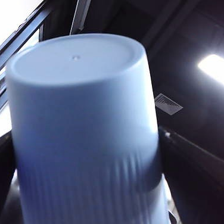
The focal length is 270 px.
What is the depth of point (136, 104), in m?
0.098
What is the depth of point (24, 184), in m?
0.107
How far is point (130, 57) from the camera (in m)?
0.101
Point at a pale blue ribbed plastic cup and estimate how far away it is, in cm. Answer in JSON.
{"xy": [83, 128], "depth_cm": 9.1}
